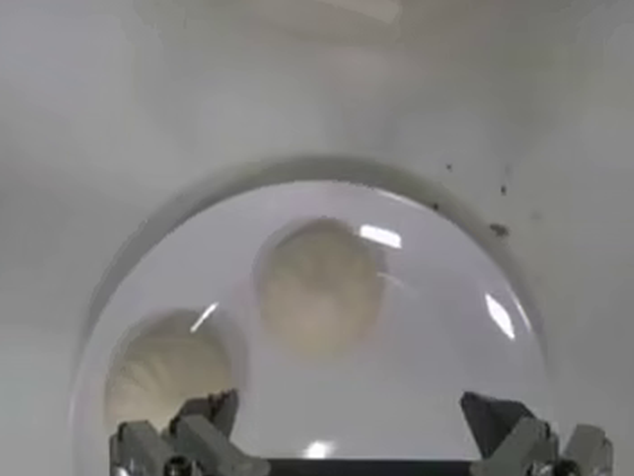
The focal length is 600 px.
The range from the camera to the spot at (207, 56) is 41.0 cm.
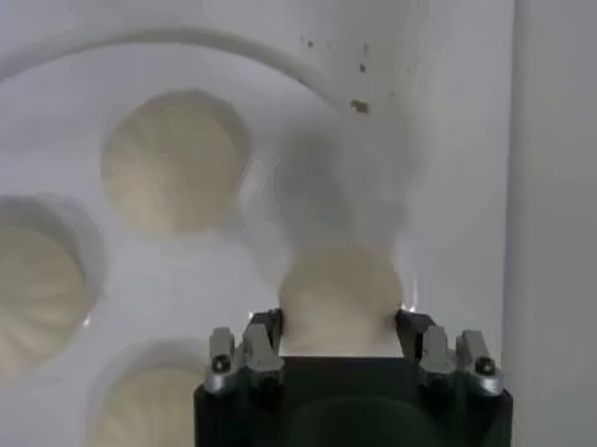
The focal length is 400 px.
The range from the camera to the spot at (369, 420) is 12.9 cm.
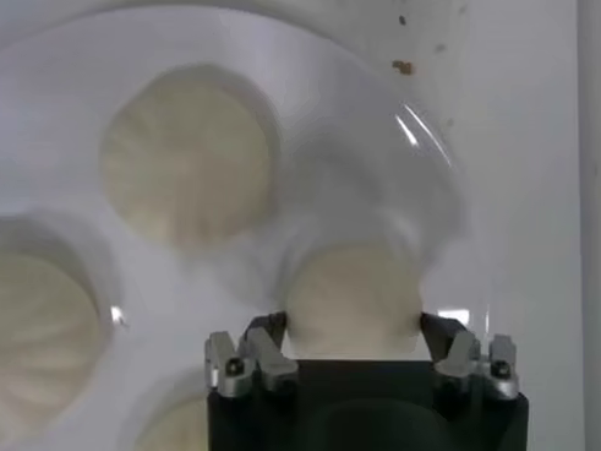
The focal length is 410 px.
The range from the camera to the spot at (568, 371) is 28.5 cm.
